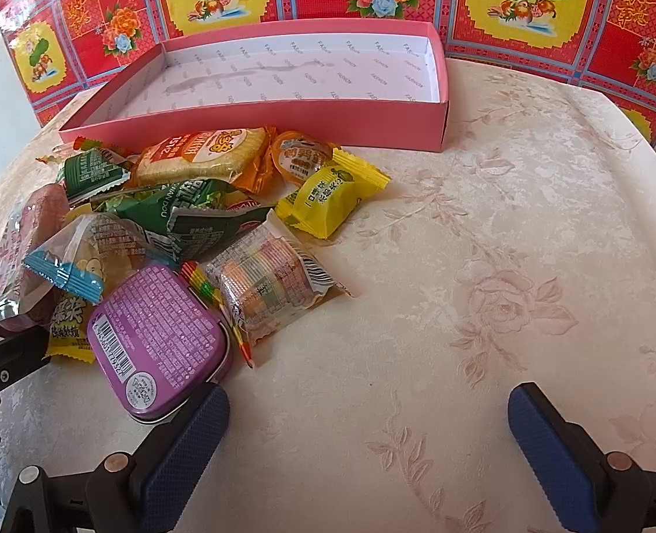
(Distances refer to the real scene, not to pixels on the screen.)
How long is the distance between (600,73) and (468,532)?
40.7cm

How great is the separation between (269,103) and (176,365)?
0.14 m

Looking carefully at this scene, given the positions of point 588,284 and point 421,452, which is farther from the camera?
point 588,284

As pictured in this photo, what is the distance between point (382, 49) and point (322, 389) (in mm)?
301

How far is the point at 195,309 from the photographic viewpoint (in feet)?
0.40

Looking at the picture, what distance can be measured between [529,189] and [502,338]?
93 millimetres

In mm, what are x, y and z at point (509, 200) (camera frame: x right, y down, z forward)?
(91, -35, 162)

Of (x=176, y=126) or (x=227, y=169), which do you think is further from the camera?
(x=176, y=126)

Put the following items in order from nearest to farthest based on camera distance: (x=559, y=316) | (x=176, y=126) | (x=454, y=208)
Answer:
1. (x=559, y=316)
2. (x=454, y=208)
3. (x=176, y=126)

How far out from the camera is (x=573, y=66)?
0.841ft

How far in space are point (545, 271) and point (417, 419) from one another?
0.09 meters

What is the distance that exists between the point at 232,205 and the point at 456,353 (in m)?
0.11

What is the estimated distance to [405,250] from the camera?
0.15 meters

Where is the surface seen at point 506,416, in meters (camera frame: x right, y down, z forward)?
(0.060, 0.051, 0.103)

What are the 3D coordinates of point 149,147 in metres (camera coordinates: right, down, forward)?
(-0.122, -0.080, 0.210)

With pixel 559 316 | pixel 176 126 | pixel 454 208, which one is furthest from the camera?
pixel 176 126

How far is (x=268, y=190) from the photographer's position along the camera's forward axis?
174 mm

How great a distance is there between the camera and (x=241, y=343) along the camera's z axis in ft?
0.39

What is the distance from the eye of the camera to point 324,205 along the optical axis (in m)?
0.15

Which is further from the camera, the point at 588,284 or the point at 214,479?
the point at 588,284

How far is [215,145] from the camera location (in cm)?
17.1

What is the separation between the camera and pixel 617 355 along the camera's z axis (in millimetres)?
106

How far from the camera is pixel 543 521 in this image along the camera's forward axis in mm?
79
